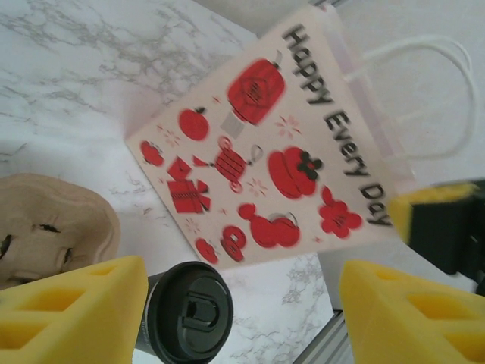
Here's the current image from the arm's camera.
the black lid sideways distance from gripper: left: 1.7 in
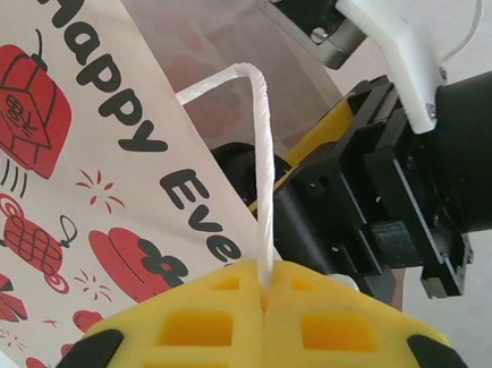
the paper bag near (x=65, y=194) sideways distance from gripper: left: 3.5 in
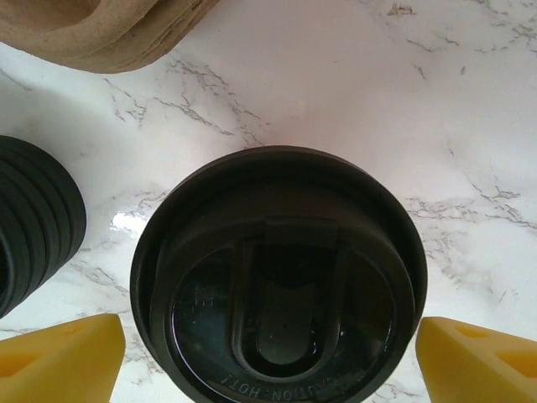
the tan moulded carrier sideways distance from gripper: left: 2.2 in
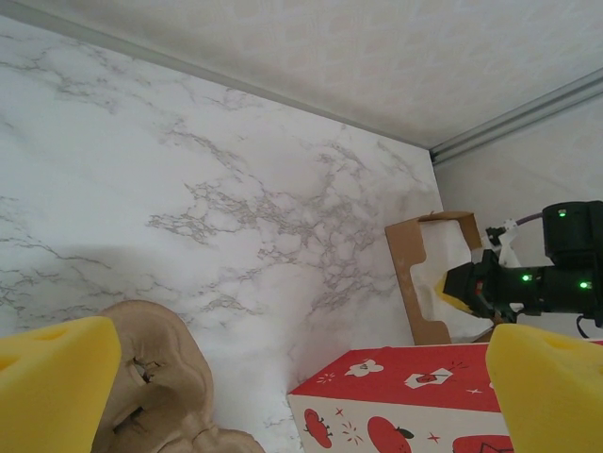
the brown pulp cup carrier near (x=160, y=405) sideways distance from gripper: left: 4.1 in
